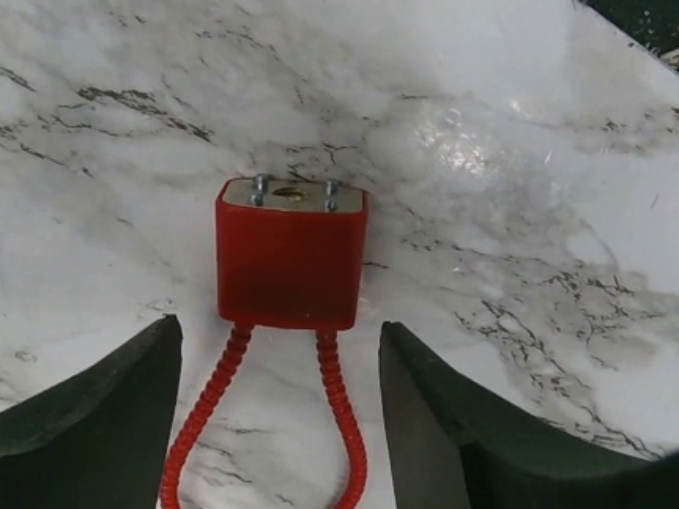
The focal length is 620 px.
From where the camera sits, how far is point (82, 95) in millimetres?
135

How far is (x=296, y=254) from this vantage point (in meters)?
0.135

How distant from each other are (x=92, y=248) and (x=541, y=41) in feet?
0.383

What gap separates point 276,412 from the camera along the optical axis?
0.184m

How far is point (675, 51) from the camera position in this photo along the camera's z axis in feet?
0.465

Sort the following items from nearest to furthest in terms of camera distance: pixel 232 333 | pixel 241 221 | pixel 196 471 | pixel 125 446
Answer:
pixel 125 446
pixel 241 221
pixel 232 333
pixel 196 471

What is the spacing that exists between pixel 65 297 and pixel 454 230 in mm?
103

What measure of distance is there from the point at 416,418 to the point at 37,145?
4.24 inches

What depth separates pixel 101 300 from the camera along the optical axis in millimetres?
161

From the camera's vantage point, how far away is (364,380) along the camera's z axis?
11.4cm

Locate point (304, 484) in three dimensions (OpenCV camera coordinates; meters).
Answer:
(-0.011, 0.075, 0.200)

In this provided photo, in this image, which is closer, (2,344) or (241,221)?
(241,221)

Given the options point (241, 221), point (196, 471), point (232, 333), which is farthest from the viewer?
point (196, 471)

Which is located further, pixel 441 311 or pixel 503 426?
pixel 441 311

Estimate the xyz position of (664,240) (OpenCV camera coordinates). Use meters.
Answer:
(0.084, -0.004, 0.163)

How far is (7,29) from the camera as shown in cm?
12.7

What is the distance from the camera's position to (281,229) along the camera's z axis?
13.2cm

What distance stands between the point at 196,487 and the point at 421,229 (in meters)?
0.114

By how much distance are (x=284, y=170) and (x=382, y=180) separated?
2.4 cm

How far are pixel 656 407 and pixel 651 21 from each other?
115mm

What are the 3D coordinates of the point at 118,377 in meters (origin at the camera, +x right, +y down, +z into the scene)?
(-0.038, 0.021, 0.104)

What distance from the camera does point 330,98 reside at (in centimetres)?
13.9
